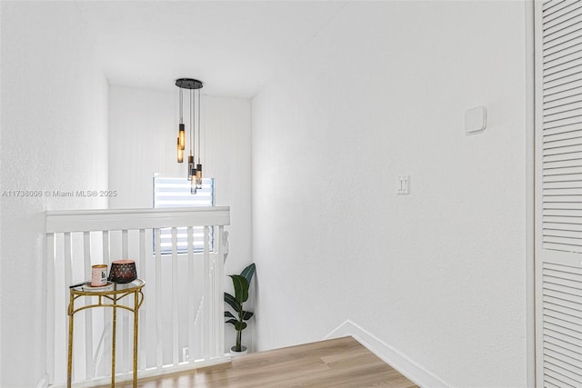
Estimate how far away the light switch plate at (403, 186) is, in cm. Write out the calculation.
Opposite edges: (403, 175), (403, 195)
Physical span ≈ 11.1 cm
Apparent span = 195 − 175 = 20 px
Focal length ≈ 370 px
Distance = focal length × physical span / apparent span = 370 × 11.1 / 20 = 205.3 cm
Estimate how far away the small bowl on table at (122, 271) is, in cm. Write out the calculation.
Opposite edges: (108, 277), (137, 276)
Physical span ≈ 14.4 cm
Apparent span = √((137 − 108)² + (277 − 276)²) = 29 px
Distance = focal length × physical span / apparent span = 370 × 14.4 / 29 = 183.7 cm
